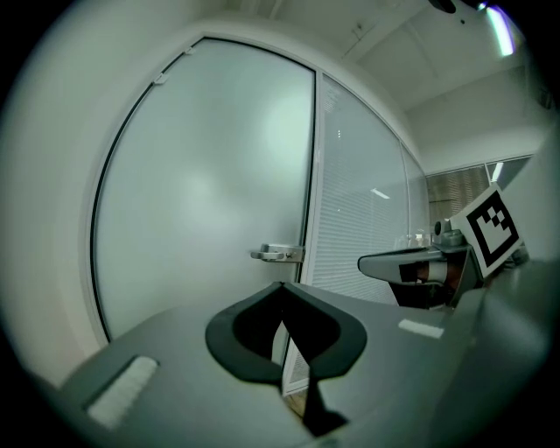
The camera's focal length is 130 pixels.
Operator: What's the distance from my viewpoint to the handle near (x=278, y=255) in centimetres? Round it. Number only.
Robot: 49
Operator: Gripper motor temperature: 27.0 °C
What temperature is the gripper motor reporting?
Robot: 27.0 °C
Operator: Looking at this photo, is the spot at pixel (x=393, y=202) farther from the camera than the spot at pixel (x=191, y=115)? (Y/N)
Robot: Y
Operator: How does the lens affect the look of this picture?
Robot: The wide fisheye lens bends straight lines and leaves the corners dark.
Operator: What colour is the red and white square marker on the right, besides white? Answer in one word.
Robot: Black
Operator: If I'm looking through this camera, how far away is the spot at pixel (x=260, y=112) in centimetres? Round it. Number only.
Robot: 50
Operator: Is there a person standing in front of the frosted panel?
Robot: No, nobody is there.
